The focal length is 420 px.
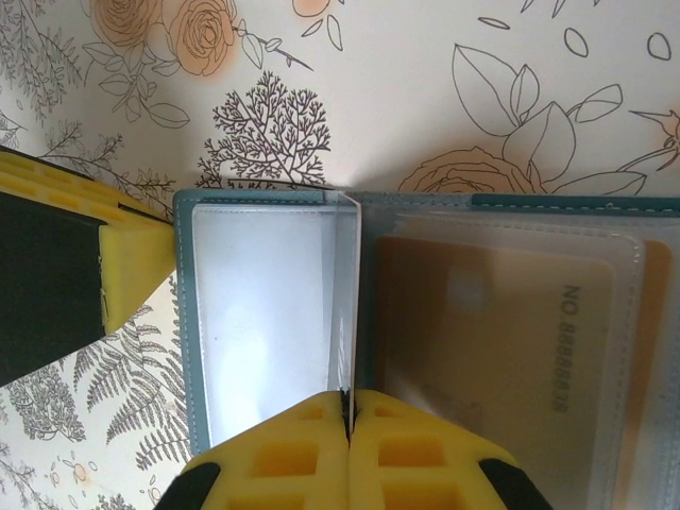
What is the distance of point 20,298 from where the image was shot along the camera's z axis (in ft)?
0.352

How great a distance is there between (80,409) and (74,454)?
0.029m

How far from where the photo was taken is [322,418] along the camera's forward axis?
7.8 centimetres

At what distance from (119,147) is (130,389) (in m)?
0.104

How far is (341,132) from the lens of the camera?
0.120 meters

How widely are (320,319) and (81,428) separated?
0.534 feet

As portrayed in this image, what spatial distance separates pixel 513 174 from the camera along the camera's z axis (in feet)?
0.331

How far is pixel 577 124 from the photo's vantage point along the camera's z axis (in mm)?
94

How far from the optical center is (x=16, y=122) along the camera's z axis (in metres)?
0.192

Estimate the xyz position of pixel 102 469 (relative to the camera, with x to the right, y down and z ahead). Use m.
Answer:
(-0.118, 0.106, 0.202)

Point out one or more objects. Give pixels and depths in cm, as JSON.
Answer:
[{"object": "tan card", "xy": [489, 340], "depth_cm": 9.4}]

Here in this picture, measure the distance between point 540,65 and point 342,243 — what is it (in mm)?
64

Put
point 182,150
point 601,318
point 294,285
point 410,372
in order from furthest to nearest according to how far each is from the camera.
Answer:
point 182,150 → point 294,285 → point 410,372 → point 601,318

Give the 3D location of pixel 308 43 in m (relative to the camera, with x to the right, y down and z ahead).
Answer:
(-0.010, -0.062, 0.120)

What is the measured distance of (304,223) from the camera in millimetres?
124

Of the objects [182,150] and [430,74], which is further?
[182,150]

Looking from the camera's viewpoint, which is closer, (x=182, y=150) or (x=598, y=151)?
(x=598, y=151)

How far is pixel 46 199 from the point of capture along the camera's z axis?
0.114 metres
